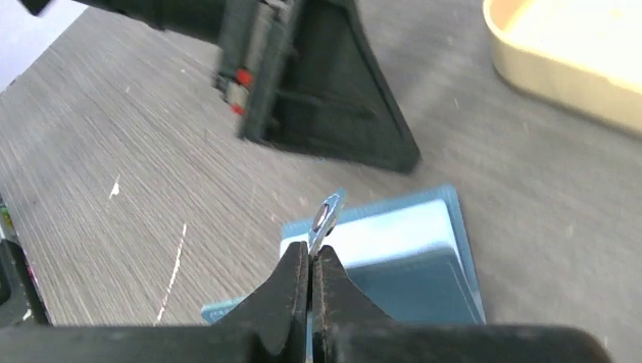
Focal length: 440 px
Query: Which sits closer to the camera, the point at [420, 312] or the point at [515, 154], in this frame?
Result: point at [420, 312]
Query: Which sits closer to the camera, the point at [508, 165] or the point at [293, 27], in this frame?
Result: point at [293, 27]
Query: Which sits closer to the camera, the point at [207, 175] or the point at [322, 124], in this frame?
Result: point at [322, 124]
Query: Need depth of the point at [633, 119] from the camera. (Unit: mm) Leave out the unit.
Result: 211
